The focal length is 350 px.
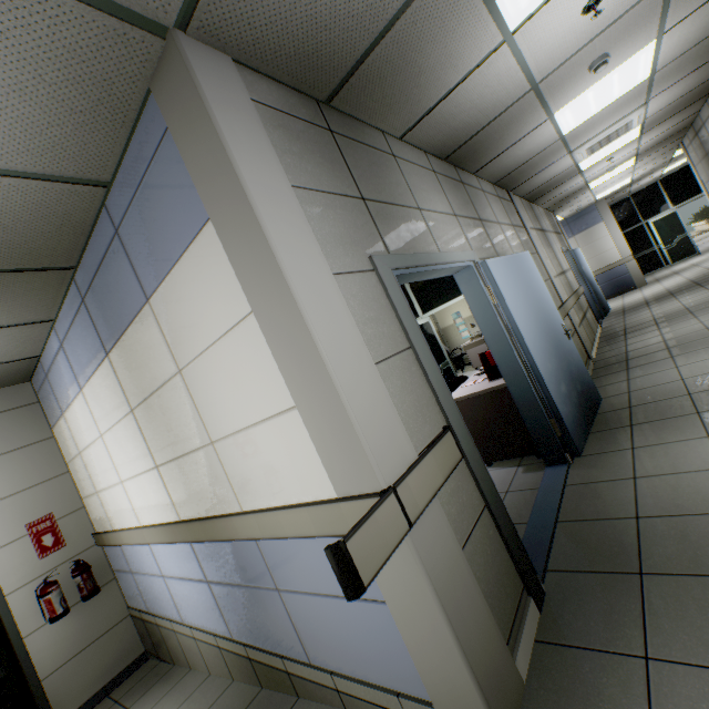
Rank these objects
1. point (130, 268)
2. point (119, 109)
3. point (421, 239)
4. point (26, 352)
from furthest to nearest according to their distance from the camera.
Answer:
point (26, 352)
point (421, 239)
point (130, 268)
point (119, 109)

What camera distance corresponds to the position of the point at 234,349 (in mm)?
1866

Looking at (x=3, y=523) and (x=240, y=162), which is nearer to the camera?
(x=240, y=162)

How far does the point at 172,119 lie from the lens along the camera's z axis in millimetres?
1656

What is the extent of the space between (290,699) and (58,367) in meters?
3.81

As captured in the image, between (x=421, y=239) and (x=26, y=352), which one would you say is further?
(x=26, y=352)

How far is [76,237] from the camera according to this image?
8.11 feet

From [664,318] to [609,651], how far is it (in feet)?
24.0

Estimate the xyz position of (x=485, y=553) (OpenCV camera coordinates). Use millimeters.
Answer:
(675, 1022, 1822)

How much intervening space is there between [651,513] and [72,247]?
4327 millimetres

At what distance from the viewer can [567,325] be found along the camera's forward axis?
5711mm

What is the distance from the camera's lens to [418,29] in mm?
2080

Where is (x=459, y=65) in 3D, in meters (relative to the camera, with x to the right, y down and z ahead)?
(0.75, -2.07, 2.54)

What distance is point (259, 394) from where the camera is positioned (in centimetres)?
183

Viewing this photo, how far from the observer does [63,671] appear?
400 cm

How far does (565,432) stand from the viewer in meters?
3.30

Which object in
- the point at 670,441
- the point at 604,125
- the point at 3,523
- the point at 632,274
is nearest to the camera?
the point at 670,441

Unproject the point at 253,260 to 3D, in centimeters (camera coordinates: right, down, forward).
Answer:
(-45, -41, 157)

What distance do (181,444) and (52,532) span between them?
340cm

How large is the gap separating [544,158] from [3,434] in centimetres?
822

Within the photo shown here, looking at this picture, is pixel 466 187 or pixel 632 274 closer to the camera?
pixel 466 187

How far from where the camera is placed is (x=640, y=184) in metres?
13.0

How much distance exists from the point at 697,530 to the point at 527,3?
3.35 meters
